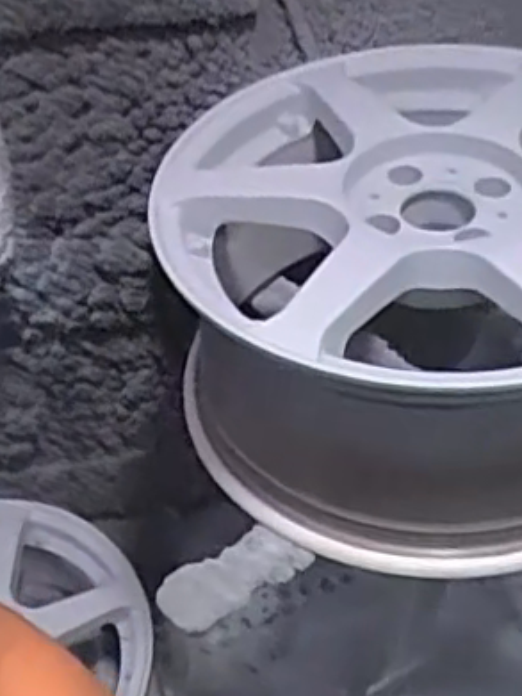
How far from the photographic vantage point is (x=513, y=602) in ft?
4.923

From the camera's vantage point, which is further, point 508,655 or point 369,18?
point 508,655

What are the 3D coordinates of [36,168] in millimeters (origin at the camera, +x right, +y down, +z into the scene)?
(-246, -198, 1104)

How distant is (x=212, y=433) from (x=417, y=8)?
1.969ft

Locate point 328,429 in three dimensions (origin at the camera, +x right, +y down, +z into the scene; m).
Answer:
(0.051, 0.062, 0.749)

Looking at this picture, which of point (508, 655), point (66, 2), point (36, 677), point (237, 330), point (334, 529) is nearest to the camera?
point (36, 677)

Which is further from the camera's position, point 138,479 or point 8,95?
point 138,479

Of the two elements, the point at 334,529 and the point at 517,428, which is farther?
the point at 334,529

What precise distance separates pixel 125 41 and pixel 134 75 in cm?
4.8

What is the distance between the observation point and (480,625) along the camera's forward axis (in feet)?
4.944

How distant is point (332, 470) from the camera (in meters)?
0.765

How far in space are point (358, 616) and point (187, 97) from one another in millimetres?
844

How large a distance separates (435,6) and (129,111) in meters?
0.376

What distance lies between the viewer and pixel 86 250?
3.885ft

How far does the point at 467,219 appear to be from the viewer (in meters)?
0.778

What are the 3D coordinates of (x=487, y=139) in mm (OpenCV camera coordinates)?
(186, -171, 812)

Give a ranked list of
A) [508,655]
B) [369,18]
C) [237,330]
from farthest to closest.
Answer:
[508,655], [369,18], [237,330]

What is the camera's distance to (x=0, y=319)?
122.2cm

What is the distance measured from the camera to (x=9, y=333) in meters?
1.248

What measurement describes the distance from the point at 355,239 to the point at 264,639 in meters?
0.971

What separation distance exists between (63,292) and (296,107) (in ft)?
1.432

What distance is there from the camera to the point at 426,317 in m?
0.751

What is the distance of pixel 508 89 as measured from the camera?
865mm
